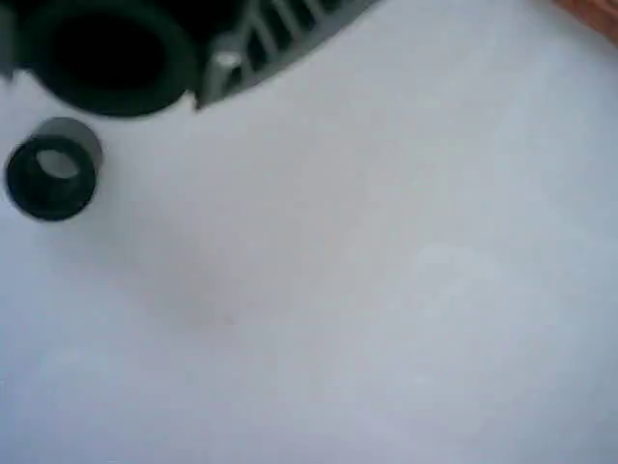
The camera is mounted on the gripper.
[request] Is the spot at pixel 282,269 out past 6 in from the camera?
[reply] Yes.
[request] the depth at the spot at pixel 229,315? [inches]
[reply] 9.5 in.
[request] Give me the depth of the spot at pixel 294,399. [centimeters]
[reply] 23.7 cm.
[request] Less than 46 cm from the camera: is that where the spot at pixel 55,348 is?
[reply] Yes.
